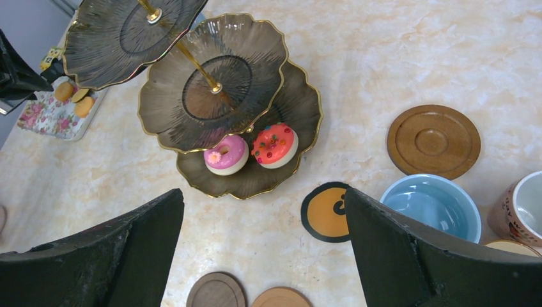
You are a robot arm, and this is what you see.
Distance from the end of the fingers to the turned light-wood coaster at (x=433, y=137), please. (Unit: mm)
Answer: 315
The smooth light blue mug at (x=424, y=196) — left of the gripper or not? Yes or no?
Answer: no
What distance along the pointing axis separates the jaws from the smooth light blue mug at (x=424, y=196) (mm)?
Answer: 94
